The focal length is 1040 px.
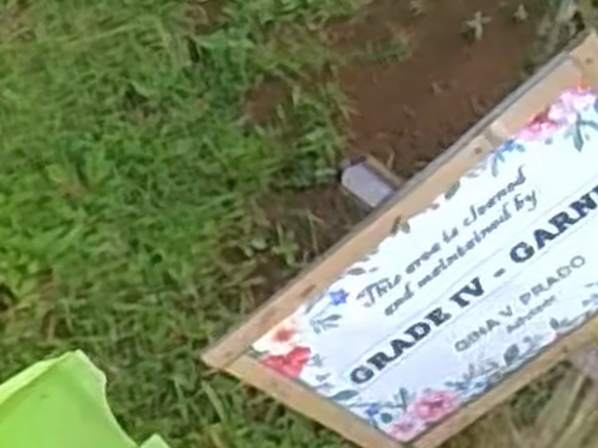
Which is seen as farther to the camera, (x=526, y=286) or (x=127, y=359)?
(x=127, y=359)

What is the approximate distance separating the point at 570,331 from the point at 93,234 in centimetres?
60.1

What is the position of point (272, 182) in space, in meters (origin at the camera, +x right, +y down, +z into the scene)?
(-0.034, -0.055, 1.360)

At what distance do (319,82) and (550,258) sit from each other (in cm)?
50.5

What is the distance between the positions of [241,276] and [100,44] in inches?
16.15

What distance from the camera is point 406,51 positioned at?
1.452 m

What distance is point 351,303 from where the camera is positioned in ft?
3.380

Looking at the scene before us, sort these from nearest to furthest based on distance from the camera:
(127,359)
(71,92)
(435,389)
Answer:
(435,389) < (127,359) < (71,92)

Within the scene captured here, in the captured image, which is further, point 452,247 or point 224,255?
point 224,255

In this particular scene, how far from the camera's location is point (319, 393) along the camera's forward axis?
110.6cm

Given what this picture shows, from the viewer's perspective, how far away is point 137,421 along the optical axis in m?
1.248

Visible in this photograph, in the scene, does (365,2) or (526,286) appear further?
(365,2)

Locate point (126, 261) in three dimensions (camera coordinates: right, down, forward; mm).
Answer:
(-218, 47, 1322)

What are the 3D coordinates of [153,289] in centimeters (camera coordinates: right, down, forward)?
(-18.3, 8.1, 131.0)

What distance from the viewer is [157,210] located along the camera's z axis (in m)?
1.349

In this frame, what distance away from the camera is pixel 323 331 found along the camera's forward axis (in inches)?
41.10

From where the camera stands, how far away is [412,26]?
1.467m

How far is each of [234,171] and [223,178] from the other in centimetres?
1.8

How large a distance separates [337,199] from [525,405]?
0.345 m

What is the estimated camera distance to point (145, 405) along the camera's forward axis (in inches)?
49.32

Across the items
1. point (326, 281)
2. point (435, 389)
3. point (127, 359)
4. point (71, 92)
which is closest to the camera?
point (326, 281)

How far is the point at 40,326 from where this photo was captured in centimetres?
128.9

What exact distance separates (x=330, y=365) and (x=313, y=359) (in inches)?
0.84
